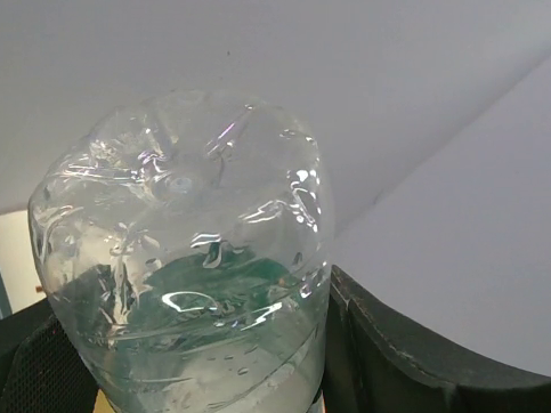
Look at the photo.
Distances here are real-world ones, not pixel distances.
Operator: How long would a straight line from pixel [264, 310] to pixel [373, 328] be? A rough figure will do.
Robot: 3 cm
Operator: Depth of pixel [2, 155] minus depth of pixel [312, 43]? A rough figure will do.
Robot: -10 cm
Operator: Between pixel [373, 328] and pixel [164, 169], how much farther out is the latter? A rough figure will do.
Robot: 3 cm
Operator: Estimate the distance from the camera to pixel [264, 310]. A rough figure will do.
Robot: 11 cm
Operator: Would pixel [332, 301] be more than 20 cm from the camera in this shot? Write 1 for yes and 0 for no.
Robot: 0
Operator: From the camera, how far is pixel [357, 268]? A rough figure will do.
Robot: 106 cm
